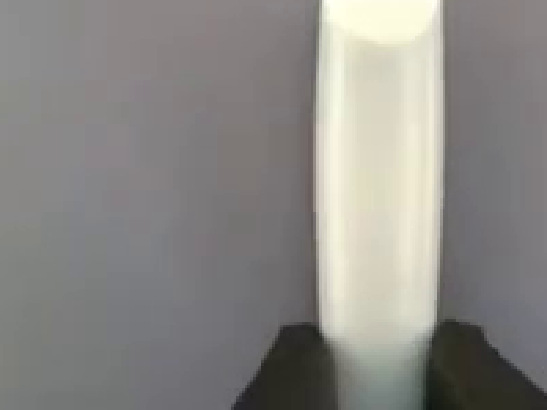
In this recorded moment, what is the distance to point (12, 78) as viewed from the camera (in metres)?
0.126

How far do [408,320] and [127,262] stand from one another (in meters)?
0.040

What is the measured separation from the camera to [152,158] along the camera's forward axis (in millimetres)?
122

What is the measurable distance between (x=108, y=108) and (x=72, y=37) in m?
0.011

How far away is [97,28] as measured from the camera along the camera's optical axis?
0.411 ft

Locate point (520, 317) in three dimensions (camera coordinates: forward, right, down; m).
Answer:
(0.114, 0.032, 0.014)

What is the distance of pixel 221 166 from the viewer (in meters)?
0.121

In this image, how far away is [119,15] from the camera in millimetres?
125

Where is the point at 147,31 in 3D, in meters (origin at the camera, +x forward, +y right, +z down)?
(0.124, -0.017, -0.024)

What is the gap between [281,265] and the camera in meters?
0.118

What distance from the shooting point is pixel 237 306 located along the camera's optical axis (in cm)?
11.8

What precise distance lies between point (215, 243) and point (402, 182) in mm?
28

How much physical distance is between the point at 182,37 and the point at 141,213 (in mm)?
25

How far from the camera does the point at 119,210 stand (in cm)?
12.2

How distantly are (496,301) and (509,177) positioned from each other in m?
0.016

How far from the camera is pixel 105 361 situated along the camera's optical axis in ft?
0.393

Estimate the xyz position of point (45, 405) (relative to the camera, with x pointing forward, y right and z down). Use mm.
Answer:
(120, -30, 27)
